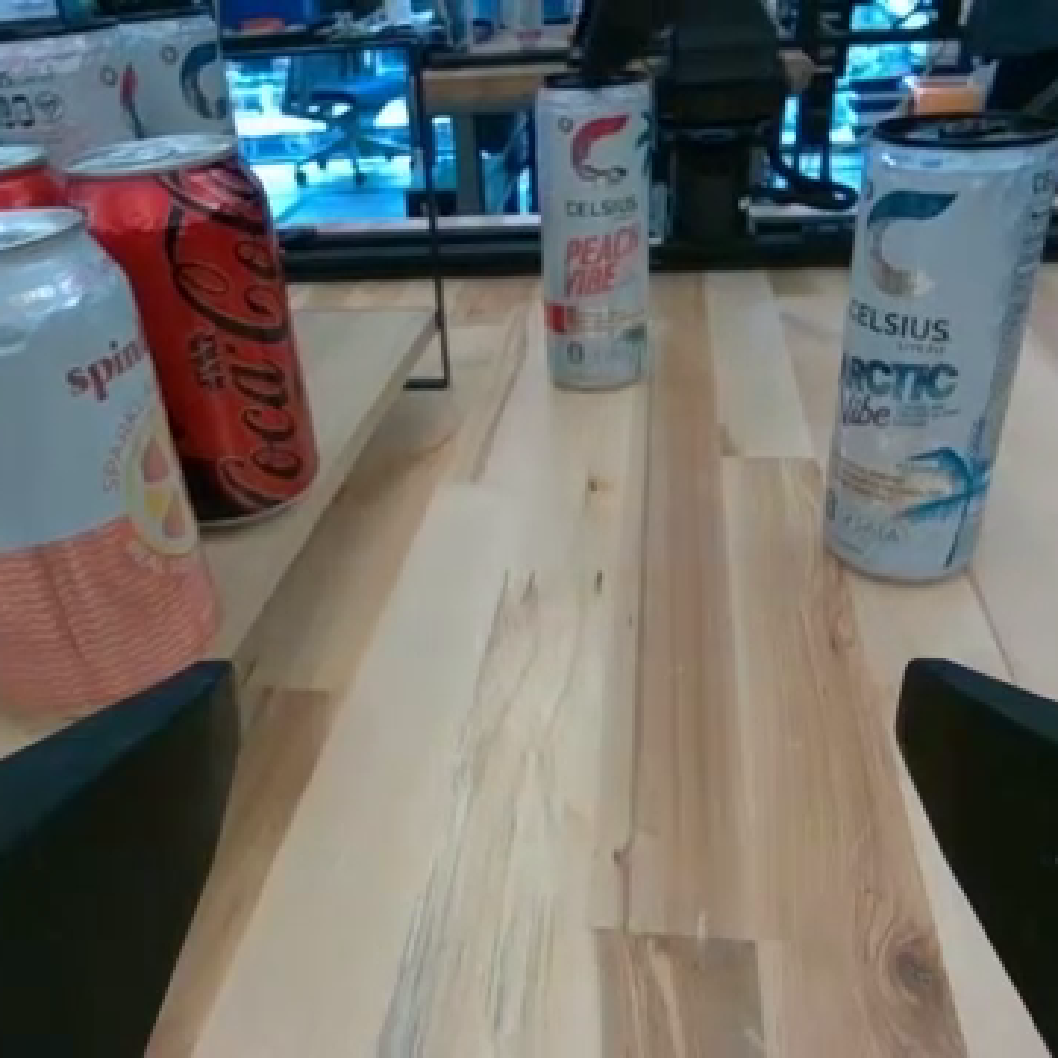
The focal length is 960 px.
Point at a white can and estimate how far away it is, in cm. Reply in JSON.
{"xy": [595, 113], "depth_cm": 46.1}
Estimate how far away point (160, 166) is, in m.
0.290
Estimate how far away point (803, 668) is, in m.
0.336
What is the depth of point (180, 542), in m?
0.265
